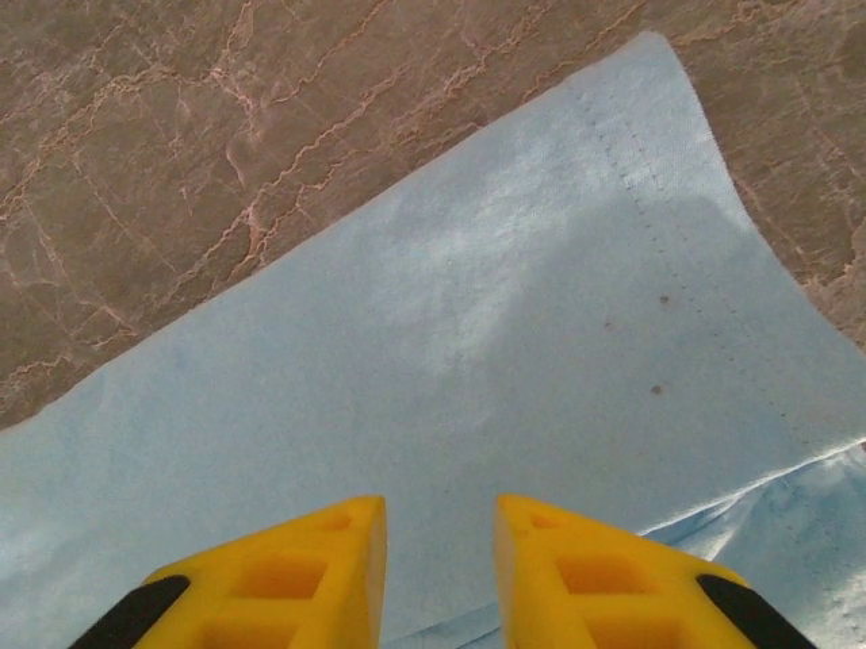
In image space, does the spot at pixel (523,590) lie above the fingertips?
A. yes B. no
B
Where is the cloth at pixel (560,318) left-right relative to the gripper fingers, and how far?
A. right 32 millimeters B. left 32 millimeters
A
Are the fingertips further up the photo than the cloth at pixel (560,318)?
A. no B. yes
A
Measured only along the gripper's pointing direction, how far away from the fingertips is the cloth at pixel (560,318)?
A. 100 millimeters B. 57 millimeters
B
